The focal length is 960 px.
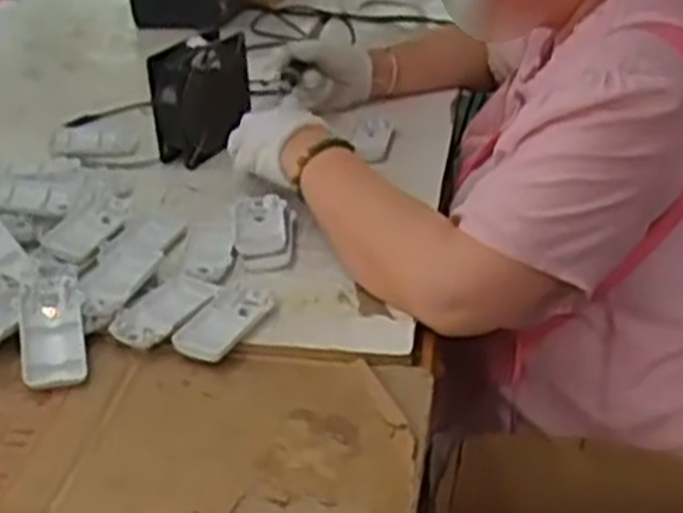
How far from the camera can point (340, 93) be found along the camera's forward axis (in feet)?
3.422

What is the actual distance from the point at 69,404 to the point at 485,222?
336mm

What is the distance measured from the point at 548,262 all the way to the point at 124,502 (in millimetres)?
360

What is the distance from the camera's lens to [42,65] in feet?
4.015

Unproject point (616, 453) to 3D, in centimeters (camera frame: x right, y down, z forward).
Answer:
(23.5, 16.8, 81.2)

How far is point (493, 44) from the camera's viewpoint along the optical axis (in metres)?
1.014

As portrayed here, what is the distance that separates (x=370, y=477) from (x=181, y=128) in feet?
1.528

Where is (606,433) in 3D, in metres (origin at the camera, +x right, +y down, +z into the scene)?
(0.248, 0.166, 0.893)

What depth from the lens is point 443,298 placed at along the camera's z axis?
74.0 cm

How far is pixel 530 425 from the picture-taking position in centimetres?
90.7

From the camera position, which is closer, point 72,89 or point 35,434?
point 35,434

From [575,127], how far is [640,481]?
30.5 cm

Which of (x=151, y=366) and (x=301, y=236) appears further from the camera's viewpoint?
(x=301, y=236)

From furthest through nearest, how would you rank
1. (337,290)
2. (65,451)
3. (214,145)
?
(214,145), (337,290), (65,451)

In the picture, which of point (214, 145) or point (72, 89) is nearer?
point (214, 145)

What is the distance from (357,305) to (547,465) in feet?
0.732

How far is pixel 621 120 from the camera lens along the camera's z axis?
2.398ft

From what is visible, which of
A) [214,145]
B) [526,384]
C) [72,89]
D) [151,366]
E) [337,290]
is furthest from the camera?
[72,89]

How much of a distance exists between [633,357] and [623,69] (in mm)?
270

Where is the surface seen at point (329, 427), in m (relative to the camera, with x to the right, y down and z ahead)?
(-0.008, 0.120, 0.669)

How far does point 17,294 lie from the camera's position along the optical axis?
0.729m

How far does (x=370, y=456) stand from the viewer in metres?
0.645

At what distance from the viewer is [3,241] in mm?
790
